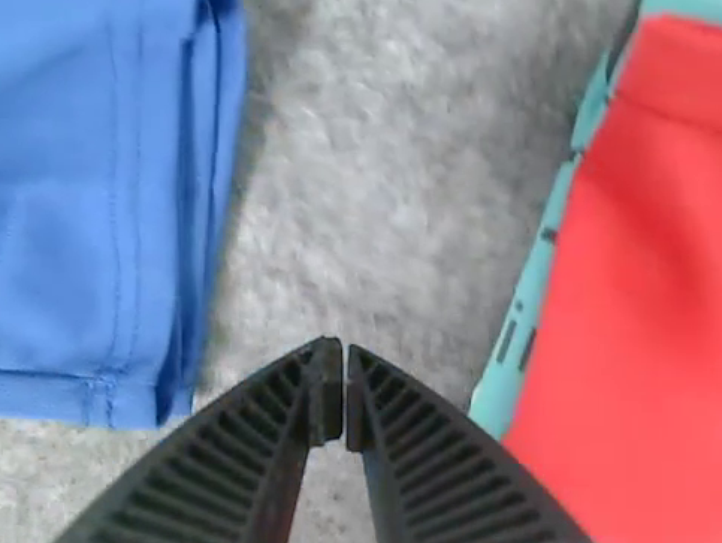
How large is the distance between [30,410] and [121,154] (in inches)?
3.45

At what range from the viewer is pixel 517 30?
193 mm

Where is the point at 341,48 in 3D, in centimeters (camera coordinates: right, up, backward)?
(-0.6, 6.5, -19.4)

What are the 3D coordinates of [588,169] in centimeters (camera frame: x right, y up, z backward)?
(5.6, 2.5, -16.2)

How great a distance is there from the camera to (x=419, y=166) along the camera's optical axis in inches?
8.03

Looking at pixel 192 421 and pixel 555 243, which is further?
pixel 555 243

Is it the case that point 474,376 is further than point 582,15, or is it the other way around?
point 474,376

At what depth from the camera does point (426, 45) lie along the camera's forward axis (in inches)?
7.64

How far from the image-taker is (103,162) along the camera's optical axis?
0.634 ft

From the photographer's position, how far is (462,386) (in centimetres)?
22.5

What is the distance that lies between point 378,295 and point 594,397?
0.254 ft

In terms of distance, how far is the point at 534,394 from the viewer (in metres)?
0.17

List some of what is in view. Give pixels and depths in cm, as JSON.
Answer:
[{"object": "blue shirt", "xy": [33, 159], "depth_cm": 19.4}, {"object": "teal shirt", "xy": [538, 258], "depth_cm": 17.8}, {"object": "red shirt", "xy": [704, 278], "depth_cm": 15.1}]

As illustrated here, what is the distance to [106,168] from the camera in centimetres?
19.4

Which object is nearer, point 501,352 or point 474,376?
point 501,352

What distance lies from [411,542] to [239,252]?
0.14 m

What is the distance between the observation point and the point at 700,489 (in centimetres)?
16.2

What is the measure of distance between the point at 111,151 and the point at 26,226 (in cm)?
3.6
